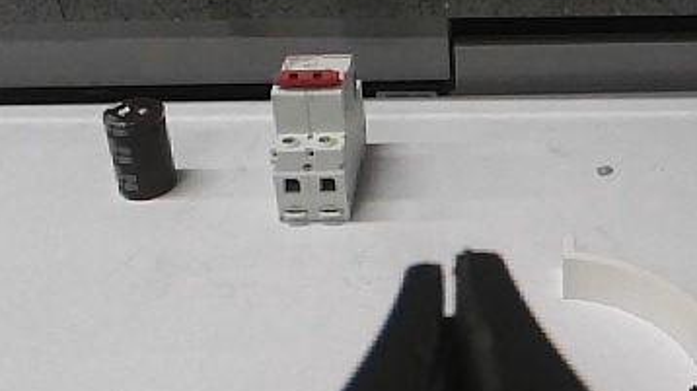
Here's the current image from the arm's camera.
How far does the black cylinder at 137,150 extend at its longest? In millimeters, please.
53 mm
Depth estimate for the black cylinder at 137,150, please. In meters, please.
0.492 m
